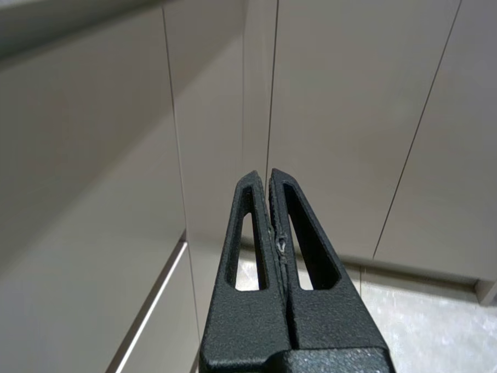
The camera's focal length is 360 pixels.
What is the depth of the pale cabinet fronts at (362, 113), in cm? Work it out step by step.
Physical size ≈ 32.3 cm
Edge pixels: (272, 83), (415, 131)
Size in the image = √((415 - 272)² + (131 - 83)²) = 151 px
Depth = focal length × physical size / size in the image = 360 × 32.3 / 151 = 77.0 cm
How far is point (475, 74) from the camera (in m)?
0.66
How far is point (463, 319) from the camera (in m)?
0.97
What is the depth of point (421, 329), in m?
0.95
